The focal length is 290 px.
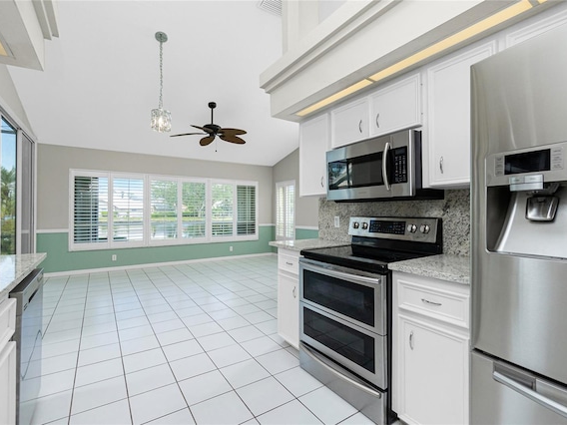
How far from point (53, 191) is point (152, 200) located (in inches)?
67.1

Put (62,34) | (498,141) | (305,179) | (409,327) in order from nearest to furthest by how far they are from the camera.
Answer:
(498,141) → (409,327) → (305,179) → (62,34)

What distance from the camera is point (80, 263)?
5655 mm

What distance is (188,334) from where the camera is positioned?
293 cm

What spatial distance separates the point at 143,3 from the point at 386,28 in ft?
9.15

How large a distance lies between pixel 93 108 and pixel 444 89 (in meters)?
5.06

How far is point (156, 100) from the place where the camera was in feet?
15.4

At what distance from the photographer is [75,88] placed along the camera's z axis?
423cm

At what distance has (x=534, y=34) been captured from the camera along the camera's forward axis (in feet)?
4.55

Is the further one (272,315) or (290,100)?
(272,315)

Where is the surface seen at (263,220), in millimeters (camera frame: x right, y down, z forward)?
(-561, 234, 7980)

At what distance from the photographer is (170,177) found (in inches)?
258

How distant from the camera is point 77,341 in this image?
9.15ft

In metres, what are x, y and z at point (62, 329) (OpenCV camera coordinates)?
(-2.32, 1.23, 3.06)

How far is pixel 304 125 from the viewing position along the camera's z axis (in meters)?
2.86

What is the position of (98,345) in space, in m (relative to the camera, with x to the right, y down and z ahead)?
(-1.72, 1.24, 2.71)

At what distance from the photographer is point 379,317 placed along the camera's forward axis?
1686mm

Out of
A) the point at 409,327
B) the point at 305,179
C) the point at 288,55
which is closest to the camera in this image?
the point at 409,327

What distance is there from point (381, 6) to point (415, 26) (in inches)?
10.3

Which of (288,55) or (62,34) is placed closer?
(288,55)

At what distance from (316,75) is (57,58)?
3.62 metres

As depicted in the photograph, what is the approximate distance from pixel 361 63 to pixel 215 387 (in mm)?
2421

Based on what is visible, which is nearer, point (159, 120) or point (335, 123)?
point (335, 123)
